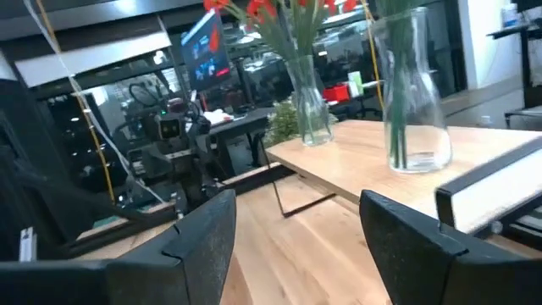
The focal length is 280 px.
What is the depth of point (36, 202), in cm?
63.6
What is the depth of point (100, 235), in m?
0.704
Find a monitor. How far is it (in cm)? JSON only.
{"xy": [204, 52], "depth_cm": 134.2}
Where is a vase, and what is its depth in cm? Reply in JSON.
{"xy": [418, 145], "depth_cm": 25.5}
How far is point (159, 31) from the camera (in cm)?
319.8
